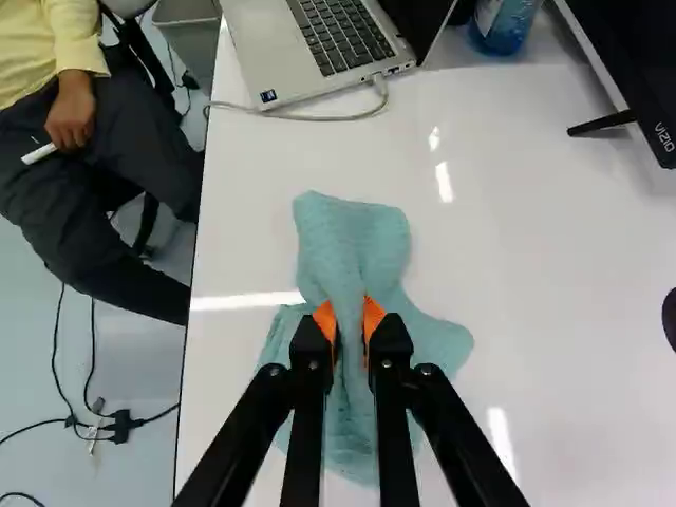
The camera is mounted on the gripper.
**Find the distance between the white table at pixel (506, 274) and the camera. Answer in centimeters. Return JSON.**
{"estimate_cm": 25.1}

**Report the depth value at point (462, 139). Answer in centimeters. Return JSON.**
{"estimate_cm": 30.3}

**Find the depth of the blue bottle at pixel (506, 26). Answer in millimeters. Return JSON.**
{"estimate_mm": 313}

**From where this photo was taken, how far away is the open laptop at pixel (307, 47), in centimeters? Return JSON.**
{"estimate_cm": 34.1}

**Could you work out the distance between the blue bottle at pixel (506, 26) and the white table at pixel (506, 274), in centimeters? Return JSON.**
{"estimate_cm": 32.2}

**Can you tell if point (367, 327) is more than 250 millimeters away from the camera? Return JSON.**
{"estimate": false}

